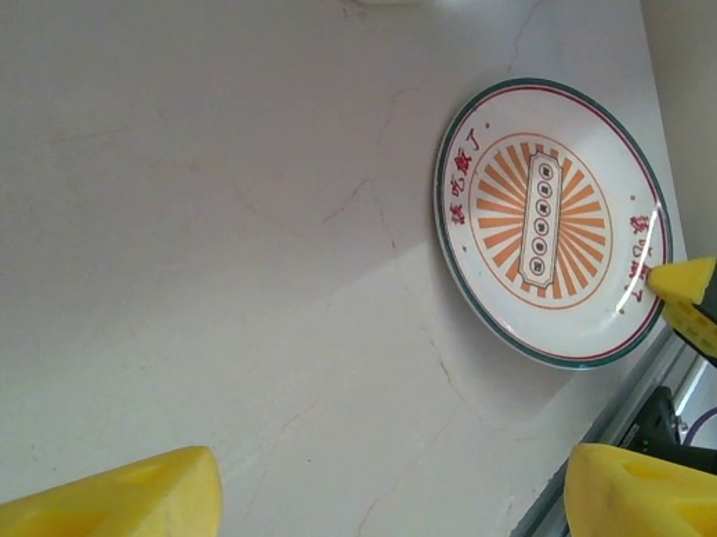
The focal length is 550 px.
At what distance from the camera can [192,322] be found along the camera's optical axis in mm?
199

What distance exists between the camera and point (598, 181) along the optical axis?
15.19 inches

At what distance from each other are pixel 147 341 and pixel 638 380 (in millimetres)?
432

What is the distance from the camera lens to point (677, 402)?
0.530 meters

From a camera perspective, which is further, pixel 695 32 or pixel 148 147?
pixel 695 32

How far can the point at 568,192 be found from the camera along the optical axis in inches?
14.61

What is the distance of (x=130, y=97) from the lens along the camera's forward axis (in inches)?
7.44

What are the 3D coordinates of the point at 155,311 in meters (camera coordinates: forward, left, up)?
(0.190, 0.070, -0.015)

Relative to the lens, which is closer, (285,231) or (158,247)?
(158,247)

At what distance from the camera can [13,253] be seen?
0.163 metres

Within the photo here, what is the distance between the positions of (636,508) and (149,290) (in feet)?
0.537

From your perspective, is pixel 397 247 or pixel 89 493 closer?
pixel 89 493

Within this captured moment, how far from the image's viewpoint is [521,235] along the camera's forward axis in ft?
1.119

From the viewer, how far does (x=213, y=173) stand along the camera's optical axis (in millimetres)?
208

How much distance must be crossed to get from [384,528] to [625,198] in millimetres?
290

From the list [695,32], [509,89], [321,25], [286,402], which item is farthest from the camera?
[695,32]

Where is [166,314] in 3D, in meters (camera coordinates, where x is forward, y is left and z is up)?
(0.192, 0.067, -0.016)

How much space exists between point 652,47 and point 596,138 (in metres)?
0.293

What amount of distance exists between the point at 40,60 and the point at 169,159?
47 mm

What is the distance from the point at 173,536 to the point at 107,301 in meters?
0.119

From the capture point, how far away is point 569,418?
380 mm

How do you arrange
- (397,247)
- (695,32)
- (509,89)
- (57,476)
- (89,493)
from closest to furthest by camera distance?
(89,493), (57,476), (397,247), (509,89), (695,32)

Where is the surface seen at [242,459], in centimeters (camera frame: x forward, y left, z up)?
(20.8, 4.4, -7.2)
